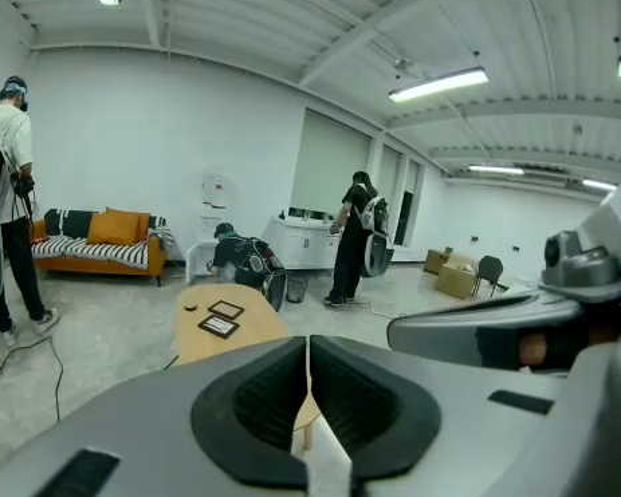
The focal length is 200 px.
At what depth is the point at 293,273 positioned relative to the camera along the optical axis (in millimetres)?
2801

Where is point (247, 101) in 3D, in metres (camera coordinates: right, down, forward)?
(-0.793, -1.870, 2.162)

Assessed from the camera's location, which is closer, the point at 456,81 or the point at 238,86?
the point at 456,81

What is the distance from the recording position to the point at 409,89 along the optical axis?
1715mm

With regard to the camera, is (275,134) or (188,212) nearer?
(188,212)

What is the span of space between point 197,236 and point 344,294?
1729 mm

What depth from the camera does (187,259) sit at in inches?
72.73

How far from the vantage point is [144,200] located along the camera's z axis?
185.7 cm

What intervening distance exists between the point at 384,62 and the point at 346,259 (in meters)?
2.294

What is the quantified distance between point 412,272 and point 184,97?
4778 millimetres

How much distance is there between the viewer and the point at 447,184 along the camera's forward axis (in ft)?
16.407

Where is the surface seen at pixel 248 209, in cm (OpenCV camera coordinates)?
(-80.8, -51.0, 256.2)

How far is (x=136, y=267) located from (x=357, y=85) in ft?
11.283

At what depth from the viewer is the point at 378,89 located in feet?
7.619

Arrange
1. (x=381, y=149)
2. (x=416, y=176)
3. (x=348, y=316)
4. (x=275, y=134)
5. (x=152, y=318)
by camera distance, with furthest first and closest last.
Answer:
1. (x=416, y=176)
2. (x=381, y=149)
3. (x=275, y=134)
4. (x=348, y=316)
5. (x=152, y=318)

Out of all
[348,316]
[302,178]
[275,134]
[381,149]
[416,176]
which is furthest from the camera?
[416,176]

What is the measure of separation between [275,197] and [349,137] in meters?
1.759

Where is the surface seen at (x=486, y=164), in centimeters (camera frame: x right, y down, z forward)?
(384.0, -182.9, 342.9)

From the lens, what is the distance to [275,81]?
225.7 centimetres

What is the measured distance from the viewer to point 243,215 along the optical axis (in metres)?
2.538

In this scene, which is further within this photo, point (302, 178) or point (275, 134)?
point (302, 178)

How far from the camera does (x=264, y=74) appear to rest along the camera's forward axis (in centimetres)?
201.9

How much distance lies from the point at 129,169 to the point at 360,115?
10.850 ft
